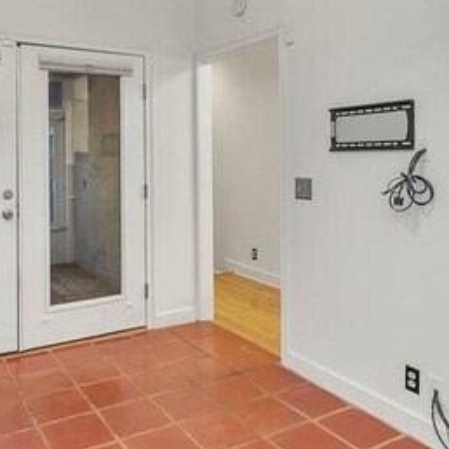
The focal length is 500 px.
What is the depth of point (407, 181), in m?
2.28
